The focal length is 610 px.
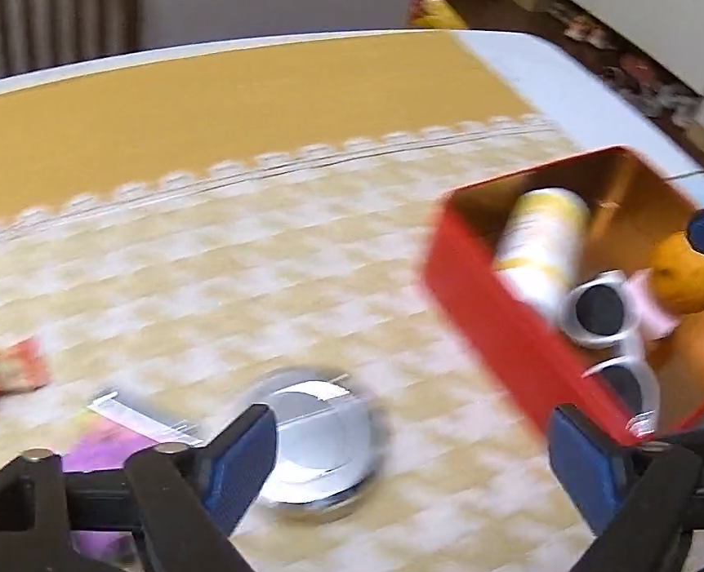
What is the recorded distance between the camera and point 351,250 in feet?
1.254

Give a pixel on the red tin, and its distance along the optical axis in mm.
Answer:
(501, 330), 305 mm

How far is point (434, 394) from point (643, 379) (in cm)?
11.6

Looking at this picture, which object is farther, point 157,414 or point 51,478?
point 157,414

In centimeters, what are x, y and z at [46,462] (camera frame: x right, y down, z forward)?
(-5.2, 2.9, 9.1)

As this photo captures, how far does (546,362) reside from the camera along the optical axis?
0.279 metres

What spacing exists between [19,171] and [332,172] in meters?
0.232

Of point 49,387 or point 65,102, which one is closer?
point 49,387

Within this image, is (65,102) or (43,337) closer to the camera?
(43,337)

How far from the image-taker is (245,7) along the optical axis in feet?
3.845

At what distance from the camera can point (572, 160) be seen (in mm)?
379

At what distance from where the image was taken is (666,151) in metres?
0.526

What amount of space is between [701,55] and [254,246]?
2065 millimetres

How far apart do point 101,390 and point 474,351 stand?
0.203 metres

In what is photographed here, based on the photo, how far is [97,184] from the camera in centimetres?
39.2

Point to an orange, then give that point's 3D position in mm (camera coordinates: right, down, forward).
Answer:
[689, 281], at (200, -2, 324)

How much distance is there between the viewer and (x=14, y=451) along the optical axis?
266mm

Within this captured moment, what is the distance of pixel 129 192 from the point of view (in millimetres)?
391

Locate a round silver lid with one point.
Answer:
[322,451]

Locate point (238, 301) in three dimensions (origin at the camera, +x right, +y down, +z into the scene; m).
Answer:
(-0.065, 0.009, 0.345)

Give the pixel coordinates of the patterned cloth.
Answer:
[109, 297]
